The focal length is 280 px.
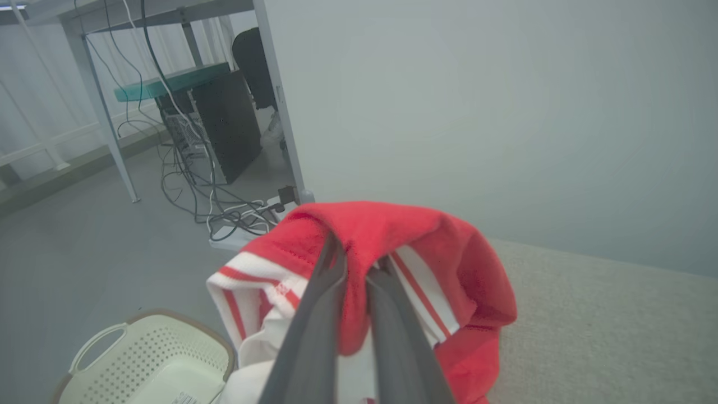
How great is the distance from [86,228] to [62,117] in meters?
0.926

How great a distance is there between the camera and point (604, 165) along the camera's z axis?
1.488 feet

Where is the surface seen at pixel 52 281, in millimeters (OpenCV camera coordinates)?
(-1114, 240, 940)

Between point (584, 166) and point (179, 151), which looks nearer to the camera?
point (584, 166)

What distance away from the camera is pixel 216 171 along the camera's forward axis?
1.300 m

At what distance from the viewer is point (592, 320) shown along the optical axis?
9.13 inches

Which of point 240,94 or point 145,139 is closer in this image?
point 240,94

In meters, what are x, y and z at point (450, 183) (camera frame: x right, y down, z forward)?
(0.192, -0.066, 0.581)

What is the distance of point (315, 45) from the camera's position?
20.42 inches

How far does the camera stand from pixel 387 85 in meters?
0.515

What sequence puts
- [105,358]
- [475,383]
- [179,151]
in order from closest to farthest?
[475,383] < [105,358] < [179,151]

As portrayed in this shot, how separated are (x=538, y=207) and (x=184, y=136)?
1.322 meters

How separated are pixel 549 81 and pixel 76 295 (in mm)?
1409

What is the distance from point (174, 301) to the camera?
0.823 meters

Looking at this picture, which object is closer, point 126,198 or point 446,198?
point 446,198

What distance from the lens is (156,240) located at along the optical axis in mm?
1081

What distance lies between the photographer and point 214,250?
0.996 metres

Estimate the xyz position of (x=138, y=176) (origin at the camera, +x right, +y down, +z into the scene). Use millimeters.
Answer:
(-1333, -235, 1626)

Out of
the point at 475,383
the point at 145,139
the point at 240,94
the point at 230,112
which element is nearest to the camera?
the point at 475,383

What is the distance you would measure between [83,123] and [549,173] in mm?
2496

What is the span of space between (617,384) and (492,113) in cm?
42.0

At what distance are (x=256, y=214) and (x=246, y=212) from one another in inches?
2.18

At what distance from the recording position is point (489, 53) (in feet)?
1.412
